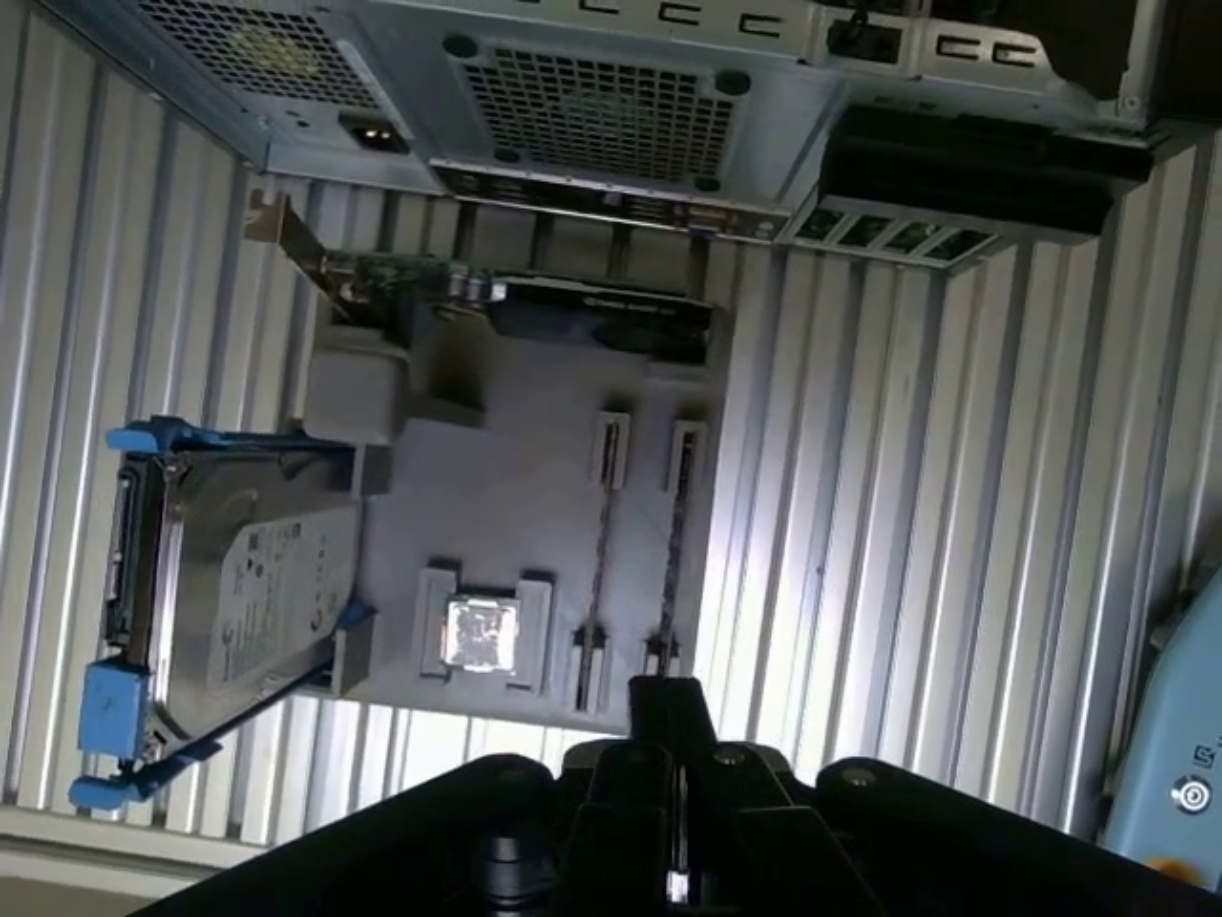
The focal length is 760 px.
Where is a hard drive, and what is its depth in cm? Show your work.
Location: (231, 574)
Edge pixels: (213, 735), (243, 437)
Apparent size = sqrt((243 - 213)**2 + (735 - 437)**2) = 300 px
Actual size ~ 10.5 cm
Depth = focal length * actual size / apparent size = 760 * 10.5 / 300 = 26.6 cm
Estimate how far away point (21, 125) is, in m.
0.38
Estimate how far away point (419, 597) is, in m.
0.36
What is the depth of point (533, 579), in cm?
36.4
